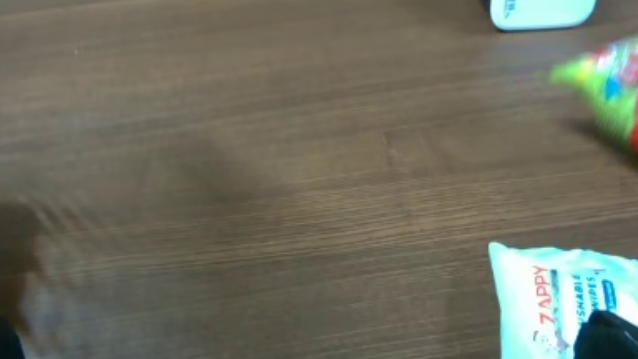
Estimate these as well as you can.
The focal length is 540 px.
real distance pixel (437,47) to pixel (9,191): 34.4 cm.
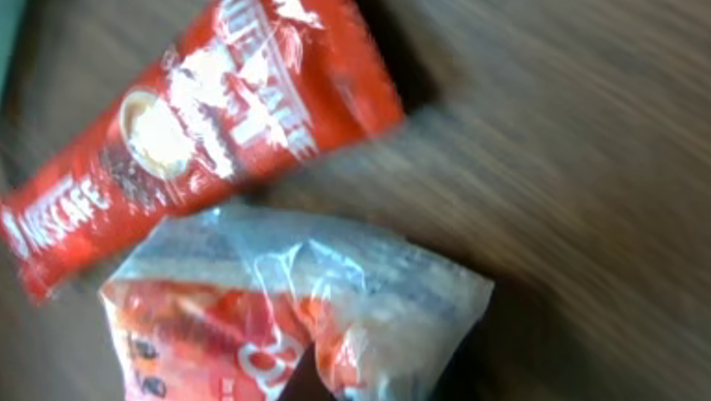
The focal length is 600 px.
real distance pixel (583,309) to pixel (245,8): 6.9 cm.
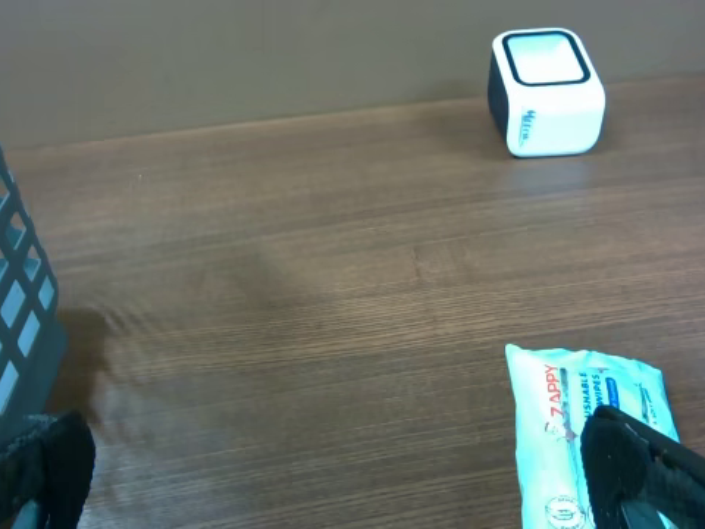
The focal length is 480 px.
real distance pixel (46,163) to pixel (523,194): 51.2 cm.
